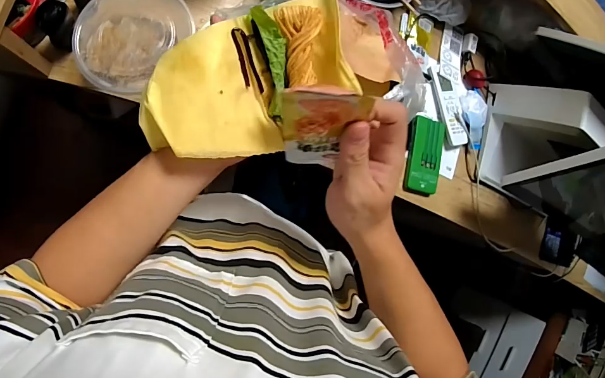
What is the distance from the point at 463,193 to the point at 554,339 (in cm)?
110.6

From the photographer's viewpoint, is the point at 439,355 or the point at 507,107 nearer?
the point at 439,355

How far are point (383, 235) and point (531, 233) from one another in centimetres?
71.7

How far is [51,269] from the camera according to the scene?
0.300 m

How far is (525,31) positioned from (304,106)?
2.178 feet

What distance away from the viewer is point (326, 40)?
33.9 cm

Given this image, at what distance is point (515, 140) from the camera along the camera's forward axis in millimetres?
718

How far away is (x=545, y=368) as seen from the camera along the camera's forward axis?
1300mm

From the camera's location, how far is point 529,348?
1321 millimetres

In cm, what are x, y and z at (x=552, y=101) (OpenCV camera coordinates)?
(44.9, -16.3, 57.2)

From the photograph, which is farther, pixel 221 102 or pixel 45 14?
pixel 45 14

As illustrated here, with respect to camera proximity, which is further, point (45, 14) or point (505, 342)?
point (505, 342)

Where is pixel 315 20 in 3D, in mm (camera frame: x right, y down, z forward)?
(16, -149, 324)

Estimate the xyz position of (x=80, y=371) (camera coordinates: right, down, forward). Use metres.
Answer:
(-0.122, 0.102, 0.175)

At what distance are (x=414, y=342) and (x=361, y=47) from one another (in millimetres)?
424

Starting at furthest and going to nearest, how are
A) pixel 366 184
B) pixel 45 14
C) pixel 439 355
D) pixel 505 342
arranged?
1. pixel 505 342
2. pixel 45 14
3. pixel 439 355
4. pixel 366 184

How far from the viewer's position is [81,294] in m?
0.300

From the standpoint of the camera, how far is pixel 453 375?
360 mm

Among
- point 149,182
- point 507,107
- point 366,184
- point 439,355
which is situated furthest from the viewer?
point 507,107

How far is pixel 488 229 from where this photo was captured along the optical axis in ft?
2.569

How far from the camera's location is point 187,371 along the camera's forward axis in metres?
0.191

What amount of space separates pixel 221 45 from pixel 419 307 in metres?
0.291

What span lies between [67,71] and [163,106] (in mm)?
333
